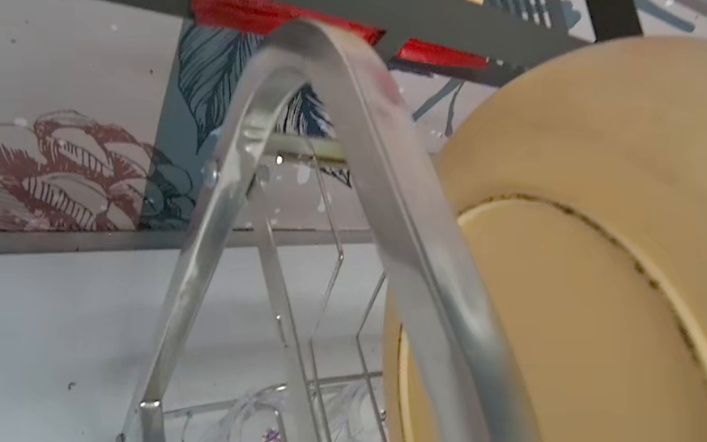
- How much distance separates the camera from the point at (109,395)? [meters]
- Somewhere near 0.460 m.
- How much distance separates the camera from the point at (488,13)? [meters]
- Somewhere near 0.291 m.
- How much distance separates the camera from the point at (148,250)? [meters]
- Somewhere near 0.573 m.
- How much distance separates the camera from the point at (166,48)? [meters]
- Somewhere near 0.455 m.
- How much distance separates the camera from the point at (9,242)? [meters]
- Somewhere near 0.513 m.
